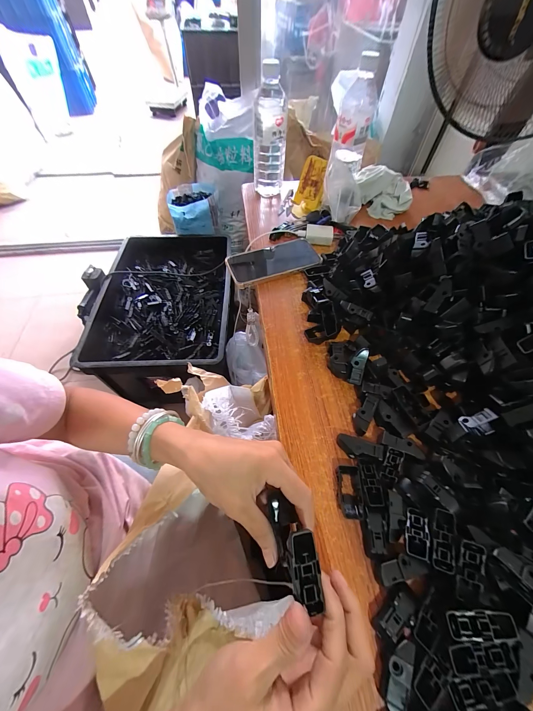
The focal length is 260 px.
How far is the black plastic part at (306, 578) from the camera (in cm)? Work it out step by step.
Edge pixels: (298, 529), (313, 617)
Actual span ≈ 5.8 cm
Span in pixels = sqrt((313 - 298)^2 + (617 - 529)^2) = 89 px
Distance from the camera = focal length * actual span / span in pixels = 260 * 5.8 / 89 = 16.9 cm
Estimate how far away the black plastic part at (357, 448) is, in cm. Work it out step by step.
Edge pixels: (337, 443), (383, 454)
Actual span ≈ 5.5 cm
Span in pixels = sqrt((383 - 337)^2 + (454 - 443)^2) = 47 px
Distance from the camera = focal length * actual span / span in pixels = 260 * 5.5 / 47 = 30.4 cm
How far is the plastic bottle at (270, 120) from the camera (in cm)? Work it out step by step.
Edge pixels: (272, 58), (268, 198)
Actual span ≈ 29.0 cm
Span in pixels = sqrt((272 - 268)^2 + (198 - 58)^2) = 140 px
Distance from the camera = focal length * actual span / span in pixels = 260 * 29.0 / 140 = 53.9 cm
